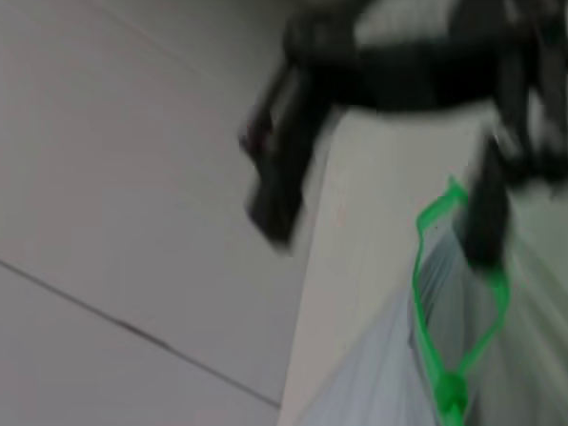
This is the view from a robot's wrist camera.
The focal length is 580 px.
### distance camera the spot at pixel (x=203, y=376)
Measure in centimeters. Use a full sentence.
From where the picture was taken, the spot at pixel (x=203, y=376) is about 52 centimeters away.

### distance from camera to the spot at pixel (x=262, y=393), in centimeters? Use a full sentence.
From the viewpoint of this photo, the spot at pixel (x=262, y=393) is 54 centimeters away.

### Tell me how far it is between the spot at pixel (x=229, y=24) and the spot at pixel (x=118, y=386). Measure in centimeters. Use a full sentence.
The distance of the spot at pixel (x=229, y=24) from the spot at pixel (x=118, y=386) is about 63 centimeters.

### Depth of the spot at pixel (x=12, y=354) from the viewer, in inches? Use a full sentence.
In camera coordinates, the spot at pixel (x=12, y=354) has a depth of 18 inches.

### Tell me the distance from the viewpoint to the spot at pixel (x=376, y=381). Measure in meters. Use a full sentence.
The spot at pixel (x=376, y=381) is at a depth of 0.40 meters.

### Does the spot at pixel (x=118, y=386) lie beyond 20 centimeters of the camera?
yes

